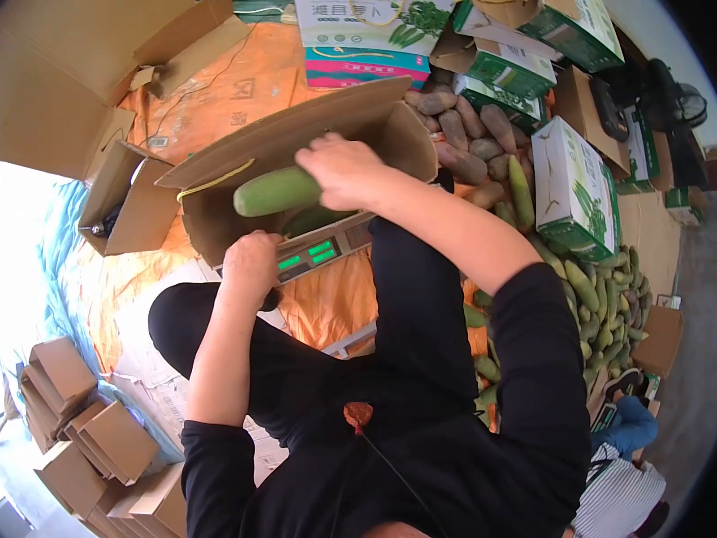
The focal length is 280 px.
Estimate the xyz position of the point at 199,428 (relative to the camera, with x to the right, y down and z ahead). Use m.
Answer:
(-0.174, 0.182, 0.234)

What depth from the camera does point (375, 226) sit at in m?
0.37

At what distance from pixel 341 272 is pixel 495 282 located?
53.0 centimetres

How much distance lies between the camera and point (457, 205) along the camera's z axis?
24.4 centimetres

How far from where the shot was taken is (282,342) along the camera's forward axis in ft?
1.47

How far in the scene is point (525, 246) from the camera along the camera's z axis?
0.754ft

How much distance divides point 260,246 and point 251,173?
15.6 centimetres

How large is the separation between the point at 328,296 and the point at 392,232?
0.42 meters

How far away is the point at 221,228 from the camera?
17.20 inches

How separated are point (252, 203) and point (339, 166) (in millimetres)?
124

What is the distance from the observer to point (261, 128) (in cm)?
27.9

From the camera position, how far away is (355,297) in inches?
29.38

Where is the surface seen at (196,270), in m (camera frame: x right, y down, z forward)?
(-0.490, 0.006, 0.731)

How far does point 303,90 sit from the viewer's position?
2.291 feet

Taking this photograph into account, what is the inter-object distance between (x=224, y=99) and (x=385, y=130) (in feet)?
1.91

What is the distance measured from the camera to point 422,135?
370 mm

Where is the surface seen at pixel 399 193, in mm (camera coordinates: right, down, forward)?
(42, -75, 265)
